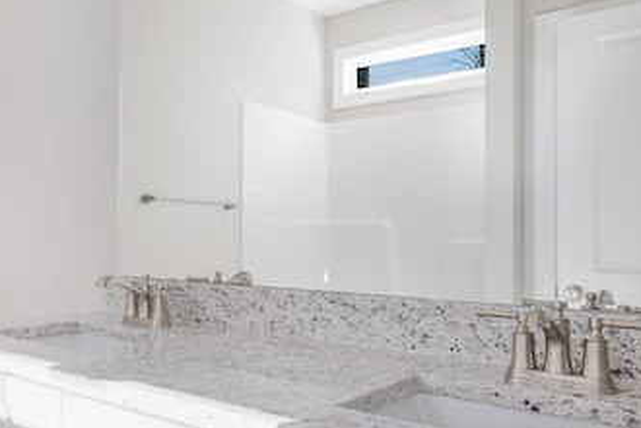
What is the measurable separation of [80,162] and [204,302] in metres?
0.70

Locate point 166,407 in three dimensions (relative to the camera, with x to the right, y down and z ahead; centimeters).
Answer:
(-23, 29, 88)

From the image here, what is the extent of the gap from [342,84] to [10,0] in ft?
4.97

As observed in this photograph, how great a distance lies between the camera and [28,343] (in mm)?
1270

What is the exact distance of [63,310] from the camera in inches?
77.8

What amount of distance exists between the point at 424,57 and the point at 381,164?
0.23 m

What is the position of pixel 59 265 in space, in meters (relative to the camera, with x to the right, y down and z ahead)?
(-0.89, 0.18, 2.00)

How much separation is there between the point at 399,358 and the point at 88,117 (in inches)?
51.6

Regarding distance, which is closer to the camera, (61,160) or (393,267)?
(393,267)

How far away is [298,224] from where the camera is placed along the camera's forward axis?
1483 millimetres

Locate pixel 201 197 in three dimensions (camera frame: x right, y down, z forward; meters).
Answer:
(-0.34, -0.04, 1.70)

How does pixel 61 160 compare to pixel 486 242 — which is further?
pixel 61 160

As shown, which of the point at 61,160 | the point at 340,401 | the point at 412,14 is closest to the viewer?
the point at 340,401

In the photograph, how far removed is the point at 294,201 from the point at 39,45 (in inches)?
48.6

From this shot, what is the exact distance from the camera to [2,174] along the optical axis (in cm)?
220

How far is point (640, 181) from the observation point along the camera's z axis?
3.54 feet

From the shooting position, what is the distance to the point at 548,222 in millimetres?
1159

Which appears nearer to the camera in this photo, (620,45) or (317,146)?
(620,45)

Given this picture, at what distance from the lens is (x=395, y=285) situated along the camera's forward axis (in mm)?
1332

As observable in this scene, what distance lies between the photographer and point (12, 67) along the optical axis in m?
2.19

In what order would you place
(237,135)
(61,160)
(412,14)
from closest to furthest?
(412,14) < (237,135) < (61,160)

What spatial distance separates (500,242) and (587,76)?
1.06 ft

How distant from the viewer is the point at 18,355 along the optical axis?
1.14 m
